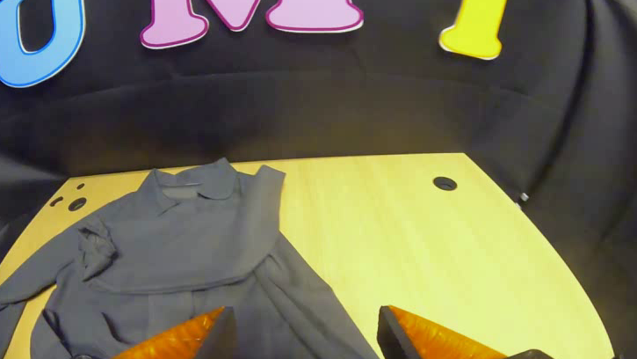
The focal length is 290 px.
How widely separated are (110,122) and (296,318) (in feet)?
1.767

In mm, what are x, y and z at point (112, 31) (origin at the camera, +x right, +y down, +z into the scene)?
(-330, -284, 305)

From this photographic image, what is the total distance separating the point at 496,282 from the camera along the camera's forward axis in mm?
331

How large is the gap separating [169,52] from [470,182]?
2.140ft

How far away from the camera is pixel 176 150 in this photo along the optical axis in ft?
1.806

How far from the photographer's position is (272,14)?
13.86 inches

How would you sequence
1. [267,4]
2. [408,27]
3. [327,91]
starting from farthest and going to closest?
[327,91]
[408,27]
[267,4]

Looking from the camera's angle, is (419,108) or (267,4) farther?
(419,108)

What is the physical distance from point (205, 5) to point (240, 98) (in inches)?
8.04

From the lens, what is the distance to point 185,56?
0.385m

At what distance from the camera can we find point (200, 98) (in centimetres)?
46.1

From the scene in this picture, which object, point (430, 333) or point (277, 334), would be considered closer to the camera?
point (430, 333)

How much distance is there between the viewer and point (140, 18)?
305 mm

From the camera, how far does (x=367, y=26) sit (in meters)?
0.395

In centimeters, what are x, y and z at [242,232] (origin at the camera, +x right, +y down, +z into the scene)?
(-11.1, 8.7, 39.3)

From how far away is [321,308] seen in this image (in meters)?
0.303

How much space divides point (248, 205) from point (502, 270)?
422 mm

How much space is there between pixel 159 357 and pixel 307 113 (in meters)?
0.504

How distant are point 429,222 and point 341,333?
271 mm

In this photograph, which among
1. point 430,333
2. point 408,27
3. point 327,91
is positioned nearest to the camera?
point 430,333

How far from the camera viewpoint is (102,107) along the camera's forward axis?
0.418m

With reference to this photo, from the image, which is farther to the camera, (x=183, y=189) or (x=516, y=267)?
(x=183, y=189)

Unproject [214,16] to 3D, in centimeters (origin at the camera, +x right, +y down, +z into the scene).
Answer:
(-15.0, -28.2, 33.8)
